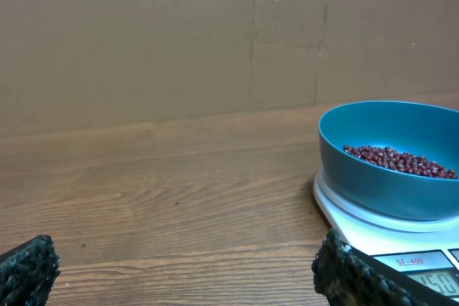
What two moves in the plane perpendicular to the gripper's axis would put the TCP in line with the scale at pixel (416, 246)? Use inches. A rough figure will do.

It's 8 in to the right and 5 in down in the gripper's frame.

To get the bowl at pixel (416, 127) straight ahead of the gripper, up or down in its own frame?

To aim directly at the bowl at pixel (416, 127), the end effector must shift, in its own frame, down.

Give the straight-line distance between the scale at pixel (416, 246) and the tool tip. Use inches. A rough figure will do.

Distance is 11 in.

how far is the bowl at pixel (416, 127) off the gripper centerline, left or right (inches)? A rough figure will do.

Should be 11 in to the right.

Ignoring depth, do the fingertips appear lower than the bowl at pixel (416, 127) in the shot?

Yes.

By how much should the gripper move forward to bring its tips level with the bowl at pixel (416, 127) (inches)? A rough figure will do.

10 in more.

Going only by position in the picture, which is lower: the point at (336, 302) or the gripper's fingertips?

The point at (336, 302) is lower in the picture.

